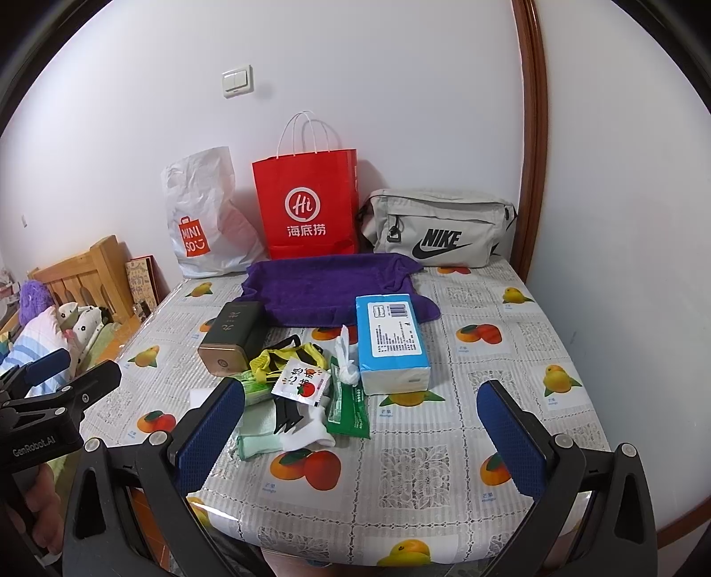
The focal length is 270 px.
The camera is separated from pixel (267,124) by 59 cm.
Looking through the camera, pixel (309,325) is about 47 cm away.
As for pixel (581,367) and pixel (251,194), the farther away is pixel (251,194).
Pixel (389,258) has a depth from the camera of 62 cm.
